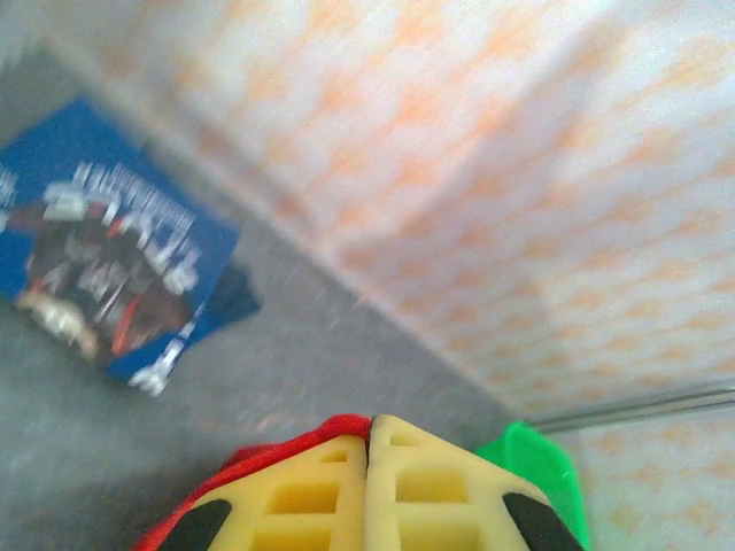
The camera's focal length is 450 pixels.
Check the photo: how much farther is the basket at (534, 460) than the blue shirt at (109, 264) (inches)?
About 17.2 inches.
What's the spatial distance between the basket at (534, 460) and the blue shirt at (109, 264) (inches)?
About 31.9 inches.
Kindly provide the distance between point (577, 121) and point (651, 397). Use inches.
About 25.6 inches.
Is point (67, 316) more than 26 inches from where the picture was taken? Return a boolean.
False
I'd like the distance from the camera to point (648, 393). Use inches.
About 34.9 inches.
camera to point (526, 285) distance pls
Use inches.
About 28.6 inches.
